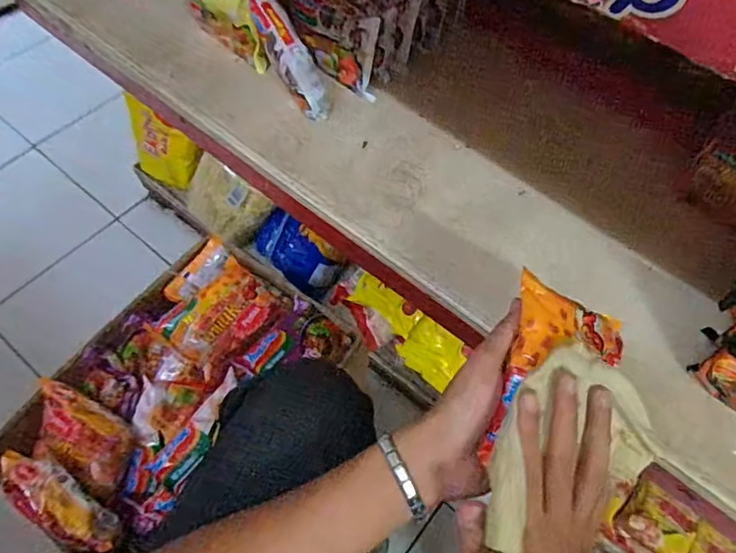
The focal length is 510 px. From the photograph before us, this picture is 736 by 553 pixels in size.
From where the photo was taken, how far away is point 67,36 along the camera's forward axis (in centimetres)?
76.9

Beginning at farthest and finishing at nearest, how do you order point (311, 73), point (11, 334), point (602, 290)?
point (11, 334) → point (311, 73) → point (602, 290)

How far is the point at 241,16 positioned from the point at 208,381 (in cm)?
43.6

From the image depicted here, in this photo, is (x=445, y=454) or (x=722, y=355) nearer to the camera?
(x=445, y=454)

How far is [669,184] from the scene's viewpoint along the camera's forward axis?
589mm

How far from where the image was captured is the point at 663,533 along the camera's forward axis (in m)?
0.697

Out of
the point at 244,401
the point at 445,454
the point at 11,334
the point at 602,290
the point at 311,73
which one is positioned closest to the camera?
the point at 445,454

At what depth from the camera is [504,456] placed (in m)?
0.295

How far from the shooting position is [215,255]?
738mm

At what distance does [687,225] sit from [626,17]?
49.0 cm

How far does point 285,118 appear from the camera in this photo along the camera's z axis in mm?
647

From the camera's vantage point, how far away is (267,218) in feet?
3.156

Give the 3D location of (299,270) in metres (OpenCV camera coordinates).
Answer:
(-0.123, -0.012, 0.973)

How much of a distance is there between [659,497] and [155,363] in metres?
0.719

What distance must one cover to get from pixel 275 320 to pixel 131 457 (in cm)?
20.9

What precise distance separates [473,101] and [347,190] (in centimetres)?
24.1

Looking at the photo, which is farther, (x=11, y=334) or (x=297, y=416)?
(x=11, y=334)

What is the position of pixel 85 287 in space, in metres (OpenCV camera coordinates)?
(-0.662, 0.025, 1.307)

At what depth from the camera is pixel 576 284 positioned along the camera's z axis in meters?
0.537

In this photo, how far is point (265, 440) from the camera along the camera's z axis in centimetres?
44.3

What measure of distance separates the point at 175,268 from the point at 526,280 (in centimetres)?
51.9

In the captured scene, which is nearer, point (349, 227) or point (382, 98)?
point (349, 227)

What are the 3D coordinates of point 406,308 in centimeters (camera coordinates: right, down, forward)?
(5.2, 4.0, 64.9)
